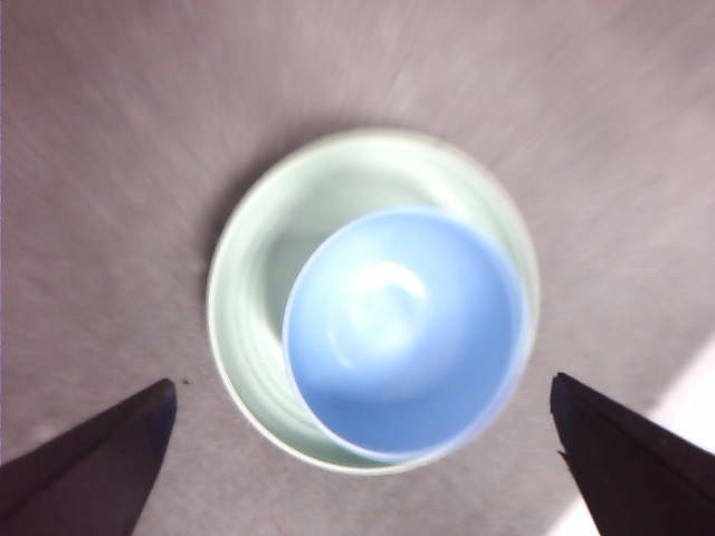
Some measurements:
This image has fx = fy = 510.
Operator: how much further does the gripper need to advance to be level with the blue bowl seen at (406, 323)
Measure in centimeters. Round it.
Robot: 19 centimeters
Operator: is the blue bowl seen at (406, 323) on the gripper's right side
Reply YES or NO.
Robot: YES
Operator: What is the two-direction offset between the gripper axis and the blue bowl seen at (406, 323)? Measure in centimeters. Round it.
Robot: 3 centimeters right, 8 centimeters down
